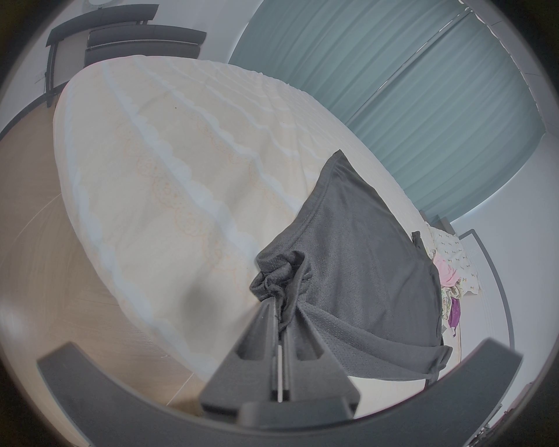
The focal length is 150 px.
[INFO] the surface at (289, 295) or the surface at (343, 111) farther away: surface at (343, 111)
[INFO] sensor-to-surface at (412, 206) distance (centimeters): 92.8
[INFO] distance from camera to the surface at (203, 255) (centimeters): 8.4
[INFO] camera range to the surface at (198, 160) (centimeters): 11.5
